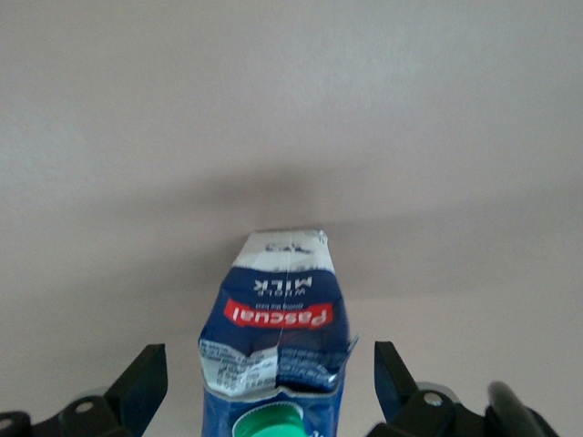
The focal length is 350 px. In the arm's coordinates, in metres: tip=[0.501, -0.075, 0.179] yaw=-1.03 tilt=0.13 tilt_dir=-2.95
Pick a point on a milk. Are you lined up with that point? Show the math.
Milk: pixel (278, 332)
Going straight down, the gripper lands at: (270, 348)
Offset right in the picture ≈ 0.004 m
Offset up in the picture ≈ 0.011 m
Picture right, in the arm's axes = (cos(yaw), sin(yaw)) = (cos(-1.03), sin(-1.03)) = (0.515, -0.857)
Picture up, in the arm's axes = (-sin(yaw), cos(yaw)) = (0.857, 0.515)
Move = offset right × picture right + offset up × picture up = 0.004 × (0.515, -0.857) + 0.011 × (0.857, 0.515) = (0.011, 0.002) m
Target = tip + move = (0.501, -0.075) + (0.011, 0.002) = (0.512, -0.073) m
Length of the move = √(0.011² + 0.002²) = 0.011 m
Lined up (within 0.02 m)? 0.011 < 0.02, so yes
